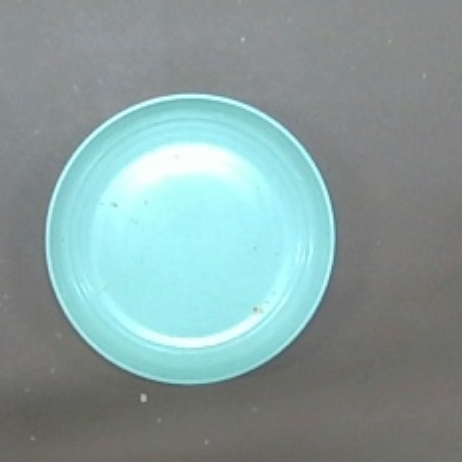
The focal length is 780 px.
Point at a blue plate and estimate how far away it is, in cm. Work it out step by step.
Position in the image: (191, 238)
Opposite edges: (47, 239), (334, 239)
Size in the image = 334 − 47 = 287 px
Real size ≈ 19.7 cm
Depth = focal length × real size / size in the image = 780 × 19.7 / 287 = 53.5 cm
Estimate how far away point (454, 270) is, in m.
0.56
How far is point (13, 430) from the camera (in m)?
0.58
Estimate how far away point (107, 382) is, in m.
0.57
